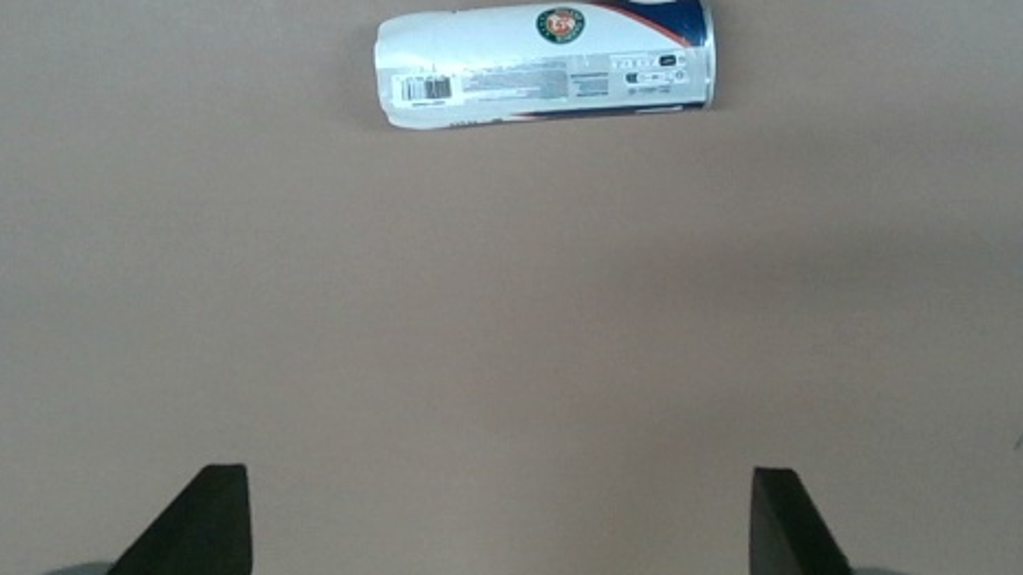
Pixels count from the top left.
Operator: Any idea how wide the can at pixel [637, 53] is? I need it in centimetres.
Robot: 7.0 centimetres
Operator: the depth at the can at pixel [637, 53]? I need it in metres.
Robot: 0.523 metres
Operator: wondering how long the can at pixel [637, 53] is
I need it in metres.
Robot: 0.209 metres
